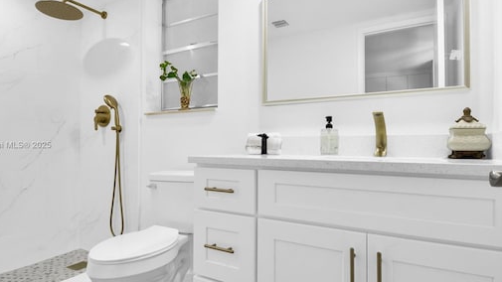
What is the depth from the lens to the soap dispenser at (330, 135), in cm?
157.0
